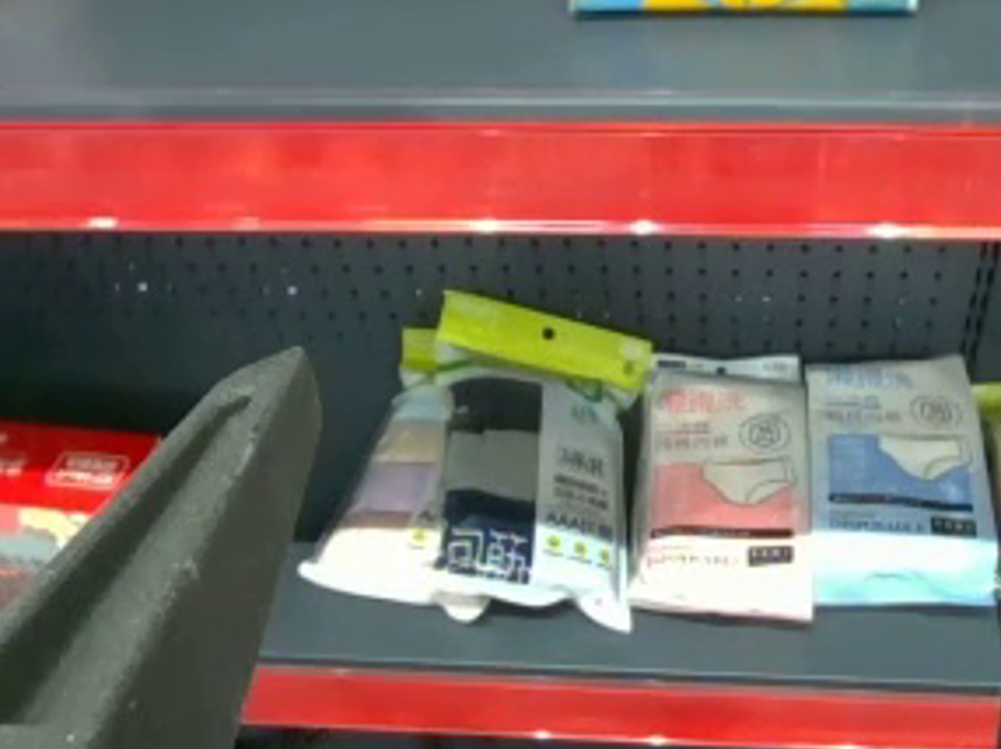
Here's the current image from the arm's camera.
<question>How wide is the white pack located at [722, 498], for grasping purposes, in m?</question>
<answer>0.111 meters.</answer>
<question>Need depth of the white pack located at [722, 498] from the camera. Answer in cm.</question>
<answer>77.8 centimeters.</answer>
